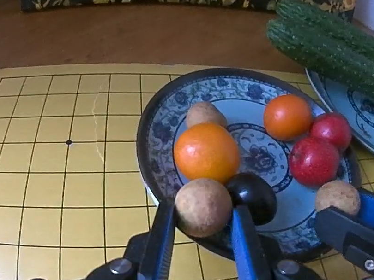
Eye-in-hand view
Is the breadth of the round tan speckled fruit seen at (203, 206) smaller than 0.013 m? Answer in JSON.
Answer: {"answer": false}
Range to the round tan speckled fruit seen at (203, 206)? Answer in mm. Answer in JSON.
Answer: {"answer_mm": 112}
